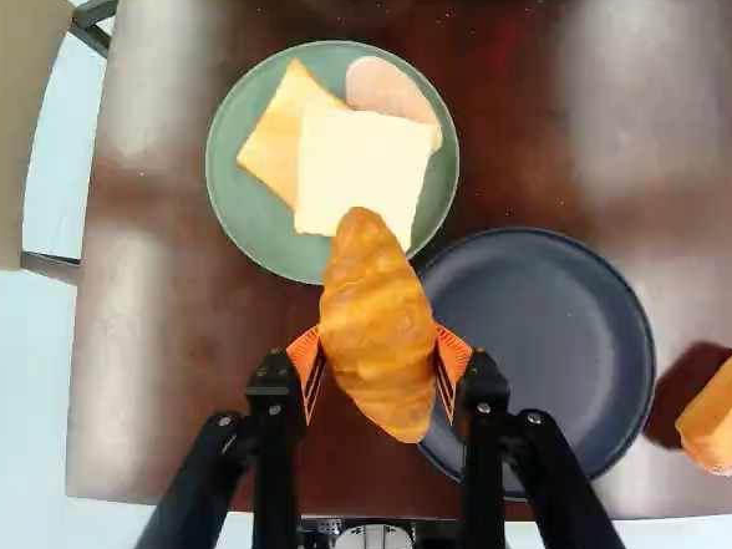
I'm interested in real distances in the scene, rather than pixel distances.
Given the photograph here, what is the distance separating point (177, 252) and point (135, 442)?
0.20 m

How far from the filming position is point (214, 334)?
0.31 meters

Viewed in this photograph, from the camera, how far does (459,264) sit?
293 millimetres

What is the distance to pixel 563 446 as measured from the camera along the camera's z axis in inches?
4.00

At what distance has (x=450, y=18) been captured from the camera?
1.112 feet

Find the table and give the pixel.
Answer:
[156,390]

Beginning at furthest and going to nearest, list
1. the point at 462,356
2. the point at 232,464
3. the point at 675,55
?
the point at 675,55 > the point at 462,356 > the point at 232,464

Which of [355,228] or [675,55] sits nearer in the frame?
[355,228]

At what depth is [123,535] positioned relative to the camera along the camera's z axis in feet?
3.33

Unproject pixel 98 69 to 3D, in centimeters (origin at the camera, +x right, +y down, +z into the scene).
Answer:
(-102.6, -78.9, 117.6)

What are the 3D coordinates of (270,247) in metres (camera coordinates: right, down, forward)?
(-0.097, -0.028, 0.310)

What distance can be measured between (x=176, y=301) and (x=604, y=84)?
0.52 metres

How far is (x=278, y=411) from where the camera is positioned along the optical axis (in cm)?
11.9

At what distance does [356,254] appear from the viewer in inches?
6.25

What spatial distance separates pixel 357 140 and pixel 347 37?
0.584 ft

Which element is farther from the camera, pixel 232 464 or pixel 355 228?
pixel 355 228

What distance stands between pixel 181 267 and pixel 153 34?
0.28 m

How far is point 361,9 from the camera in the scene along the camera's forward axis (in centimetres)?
34.6
